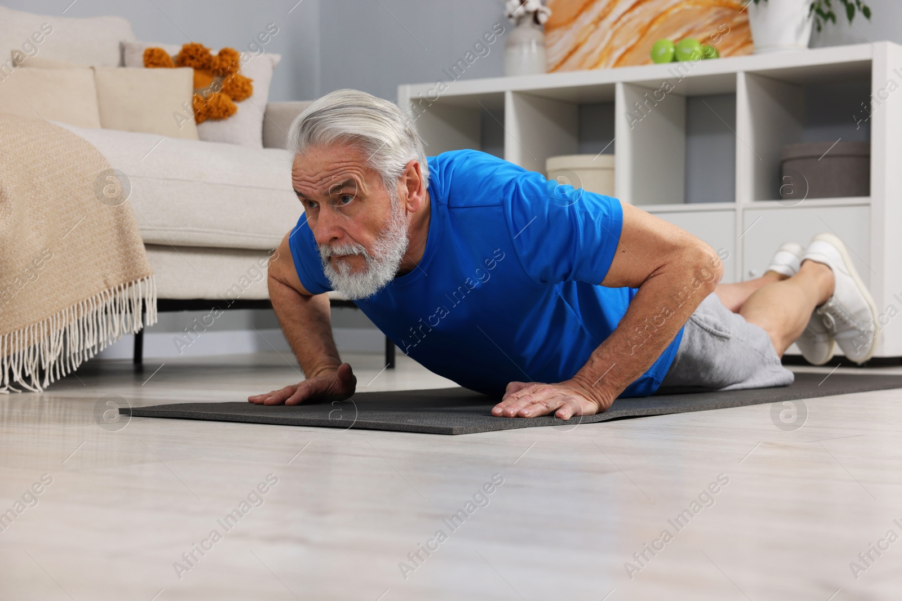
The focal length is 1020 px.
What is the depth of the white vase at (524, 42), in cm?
360.4
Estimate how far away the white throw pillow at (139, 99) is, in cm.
287.7
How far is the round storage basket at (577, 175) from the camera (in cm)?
333.0
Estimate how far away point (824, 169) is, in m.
2.951
